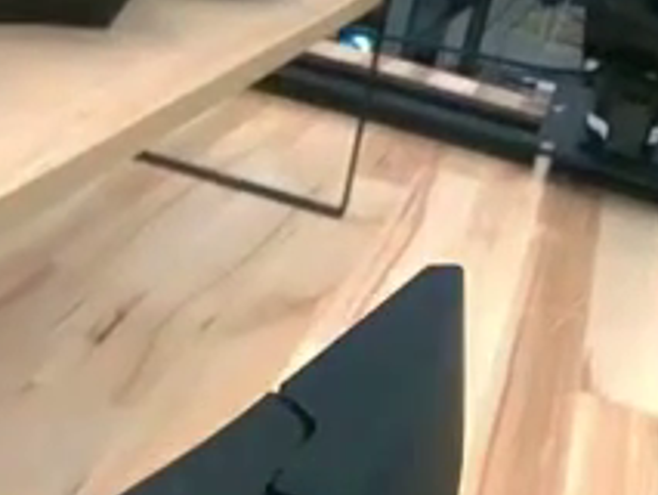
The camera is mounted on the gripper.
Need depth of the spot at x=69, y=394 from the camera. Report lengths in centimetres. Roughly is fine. 43
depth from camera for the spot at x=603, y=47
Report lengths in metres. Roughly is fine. 0.71
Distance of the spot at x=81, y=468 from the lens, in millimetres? 391
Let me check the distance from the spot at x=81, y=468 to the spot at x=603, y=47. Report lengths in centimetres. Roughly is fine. 49
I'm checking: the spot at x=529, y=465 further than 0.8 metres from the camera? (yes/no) no
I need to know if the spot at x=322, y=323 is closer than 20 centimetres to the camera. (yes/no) no
